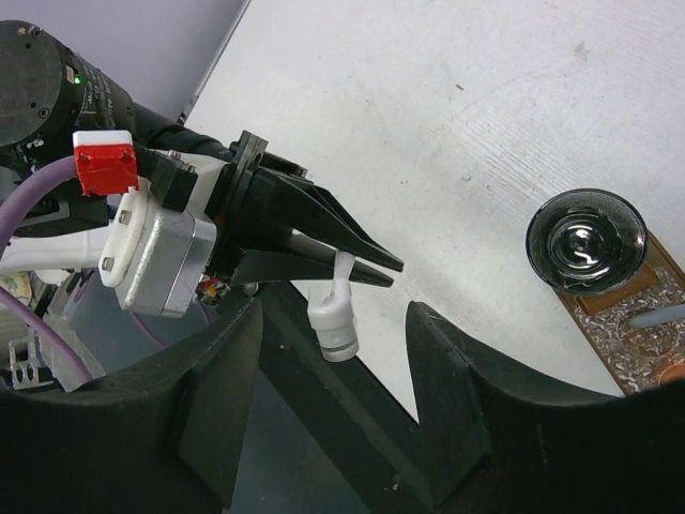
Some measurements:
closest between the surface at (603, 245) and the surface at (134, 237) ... the surface at (134, 237)
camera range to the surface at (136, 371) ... 0.083 m
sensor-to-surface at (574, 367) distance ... 0.441 m
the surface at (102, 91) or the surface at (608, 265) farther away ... the surface at (608, 265)
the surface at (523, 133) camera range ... 0.471 m
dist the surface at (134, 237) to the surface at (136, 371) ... 0.085 m
